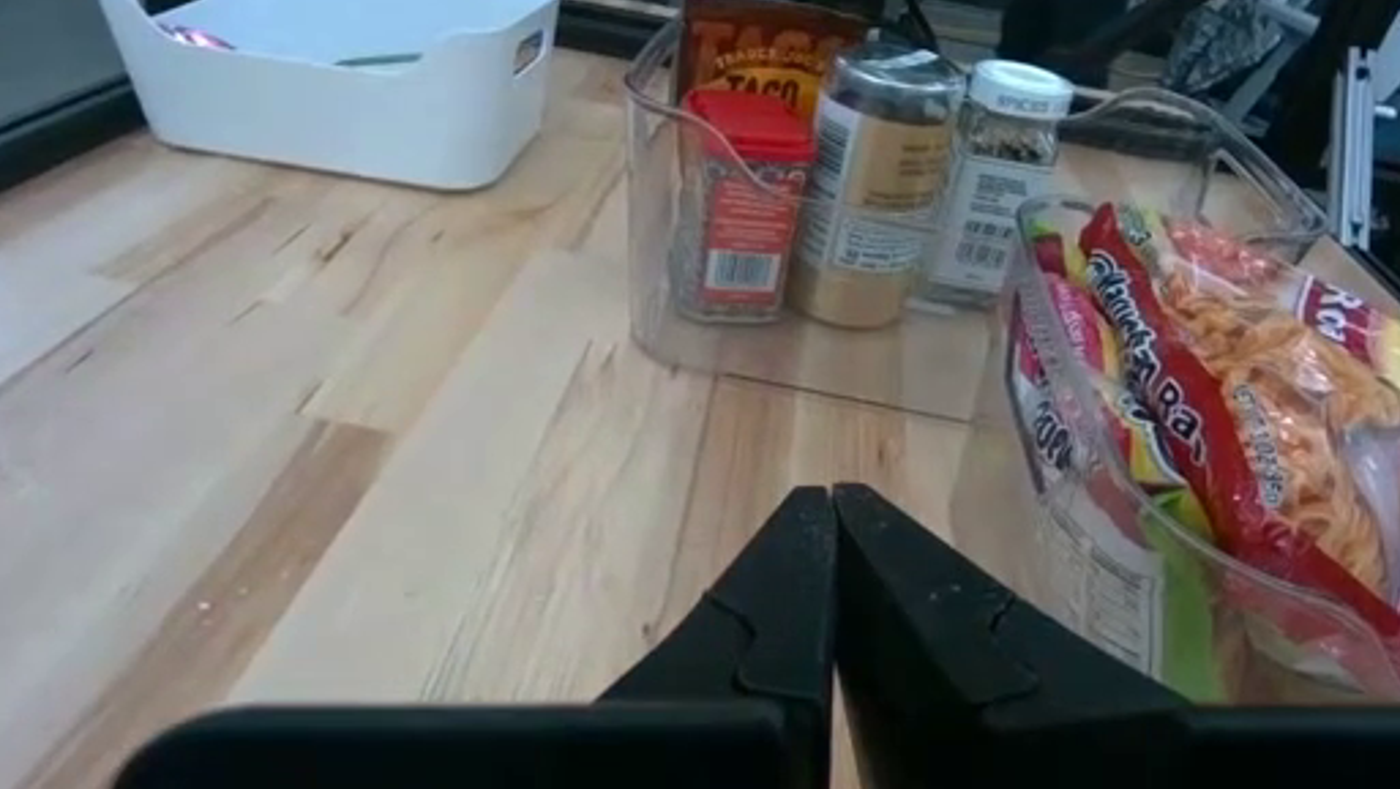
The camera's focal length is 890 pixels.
> Could a parallel gripper set to 9 cm close around the spice jar at pixel 896,88? True or false?
true
> What is the true length of the spice jar at pixel 896,88, not its size in pixels, in cm?
11.8 cm
